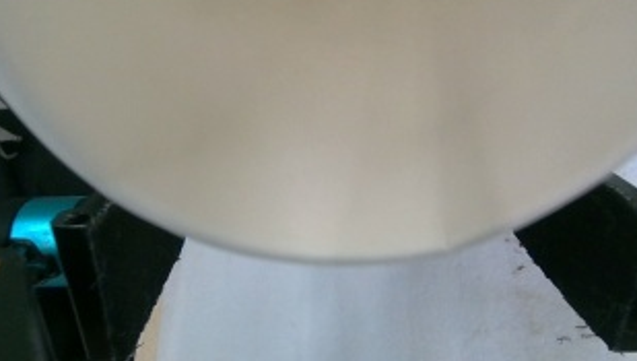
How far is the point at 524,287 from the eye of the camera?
168 mm

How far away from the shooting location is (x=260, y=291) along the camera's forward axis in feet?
0.59

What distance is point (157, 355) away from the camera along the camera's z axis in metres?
0.17

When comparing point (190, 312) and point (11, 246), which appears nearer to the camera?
point (11, 246)

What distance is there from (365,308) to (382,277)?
0.01m

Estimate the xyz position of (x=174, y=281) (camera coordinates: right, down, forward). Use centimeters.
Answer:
(-6.1, 4.3, 18.7)

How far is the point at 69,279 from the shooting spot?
2.88 inches

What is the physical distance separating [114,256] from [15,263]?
0.01 m

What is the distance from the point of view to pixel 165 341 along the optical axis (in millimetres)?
177

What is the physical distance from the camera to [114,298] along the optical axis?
0.08 m

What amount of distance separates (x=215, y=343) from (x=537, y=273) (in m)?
0.13

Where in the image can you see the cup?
(320,81)

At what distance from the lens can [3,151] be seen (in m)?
0.38

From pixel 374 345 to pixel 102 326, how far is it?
0.11 meters

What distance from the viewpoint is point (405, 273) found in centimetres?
17.6

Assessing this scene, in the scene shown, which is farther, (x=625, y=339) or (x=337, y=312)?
(x=337, y=312)

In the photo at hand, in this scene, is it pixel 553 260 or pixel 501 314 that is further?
pixel 501 314

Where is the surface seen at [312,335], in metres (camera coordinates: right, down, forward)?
(-0.002, 0.059, 0.171)
